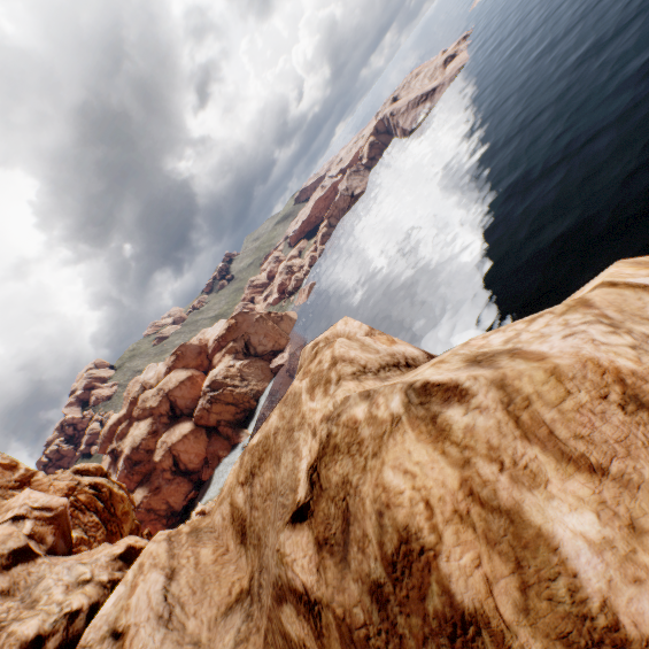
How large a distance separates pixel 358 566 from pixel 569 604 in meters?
1.30

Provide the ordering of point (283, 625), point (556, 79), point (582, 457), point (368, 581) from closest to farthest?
point (582, 457) < point (368, 581) < point (283, 625) < point (556, 79)

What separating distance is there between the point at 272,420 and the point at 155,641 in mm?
2557

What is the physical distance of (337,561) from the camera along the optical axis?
268 cm

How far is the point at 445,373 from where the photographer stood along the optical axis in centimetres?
251

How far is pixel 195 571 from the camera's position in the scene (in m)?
4.37

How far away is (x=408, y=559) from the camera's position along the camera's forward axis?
212 cm

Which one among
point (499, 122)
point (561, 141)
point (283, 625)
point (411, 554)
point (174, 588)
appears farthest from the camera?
point (499, 122)

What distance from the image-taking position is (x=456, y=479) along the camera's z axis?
81.4 inches

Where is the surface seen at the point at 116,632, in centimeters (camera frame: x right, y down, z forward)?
(-227, 335, 386)

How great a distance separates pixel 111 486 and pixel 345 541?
52.4 meters

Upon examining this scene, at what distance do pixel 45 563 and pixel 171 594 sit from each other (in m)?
5.83

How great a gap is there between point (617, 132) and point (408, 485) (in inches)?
2443

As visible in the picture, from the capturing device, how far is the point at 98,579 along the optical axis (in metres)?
6.58

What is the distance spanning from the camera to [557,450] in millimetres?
1815

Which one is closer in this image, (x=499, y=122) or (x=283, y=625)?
(x=283, y=625)

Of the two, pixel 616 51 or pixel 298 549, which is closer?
pixel 298 549

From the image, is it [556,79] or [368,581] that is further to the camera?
[556,79]

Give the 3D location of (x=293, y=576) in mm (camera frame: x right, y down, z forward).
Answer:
(-255, 2024, 2924)

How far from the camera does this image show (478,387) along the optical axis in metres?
2.26

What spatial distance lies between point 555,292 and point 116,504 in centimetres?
5589

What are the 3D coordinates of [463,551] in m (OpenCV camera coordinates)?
(0.71, 1.16, 1.90)

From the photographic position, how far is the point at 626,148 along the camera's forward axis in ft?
145
